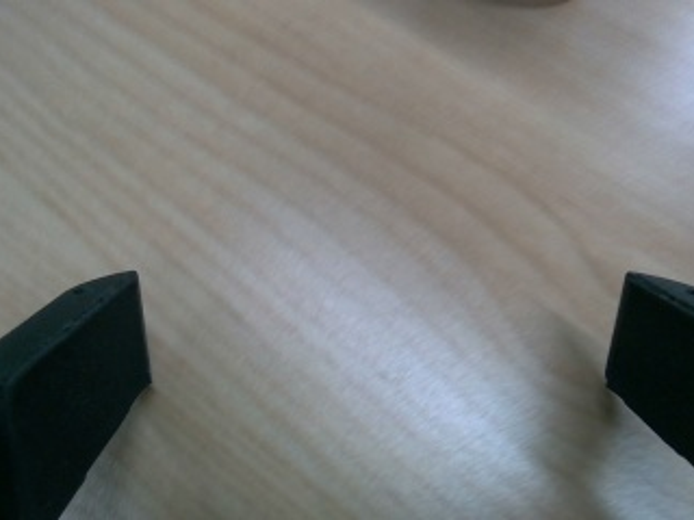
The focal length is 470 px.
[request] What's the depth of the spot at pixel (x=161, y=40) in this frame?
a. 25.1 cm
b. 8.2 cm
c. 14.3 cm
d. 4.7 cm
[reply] c.
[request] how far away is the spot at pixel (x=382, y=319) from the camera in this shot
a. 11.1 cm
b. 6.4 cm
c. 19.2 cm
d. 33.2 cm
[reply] a.
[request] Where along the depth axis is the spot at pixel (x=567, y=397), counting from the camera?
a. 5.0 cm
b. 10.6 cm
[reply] b.
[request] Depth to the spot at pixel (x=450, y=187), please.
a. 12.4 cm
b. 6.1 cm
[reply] a.
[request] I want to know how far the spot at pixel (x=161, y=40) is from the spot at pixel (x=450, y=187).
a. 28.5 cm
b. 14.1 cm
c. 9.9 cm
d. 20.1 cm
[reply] c.
